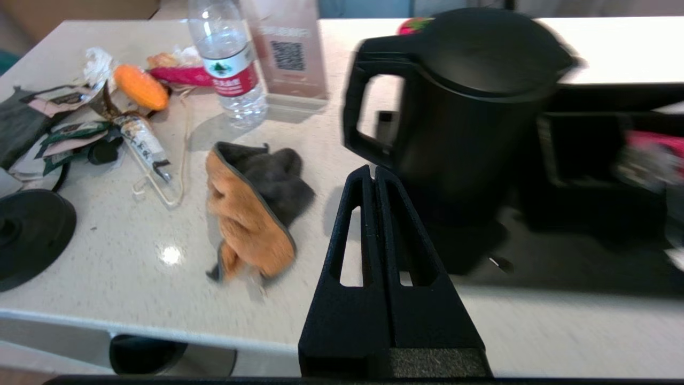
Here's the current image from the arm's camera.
* **distant one of the point at [588, 20], the point at [616, 187]:** The point at [588, 20].
* **sensor-to-point at [653, 137] distance:** 0.350m.
* **depth at the point at [603, 51]:** 0.547m.
* **depth at the point at [57, 196]:** 0.434m.
* **measured distance the point at [570, 313] to the point at [603, 51]:** 0.448m.
* **the point at [57, 196] → the point at [653, 137] length:** 0.687m.
* **the point at [64, 286] depth from viewpoint:** 0.384m.
